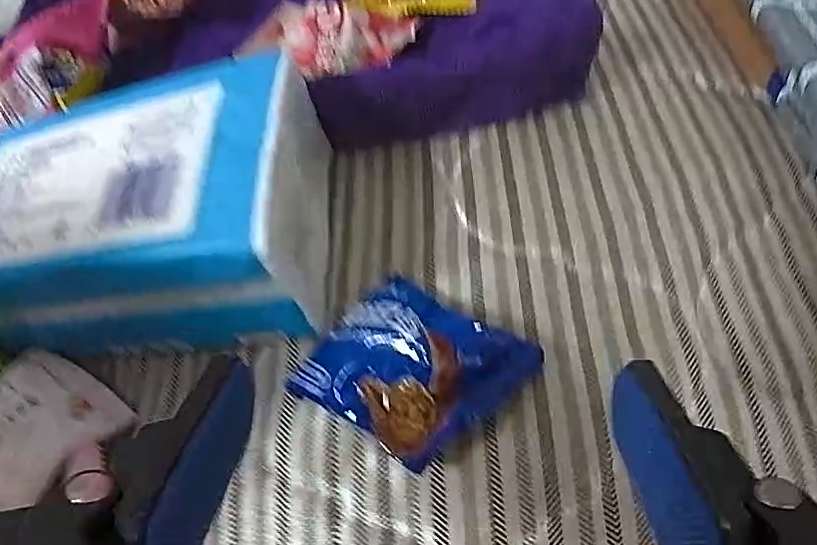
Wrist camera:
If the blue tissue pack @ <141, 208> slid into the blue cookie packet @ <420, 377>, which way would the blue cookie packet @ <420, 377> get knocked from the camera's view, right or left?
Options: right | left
right

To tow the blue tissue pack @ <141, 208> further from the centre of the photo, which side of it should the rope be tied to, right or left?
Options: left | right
left

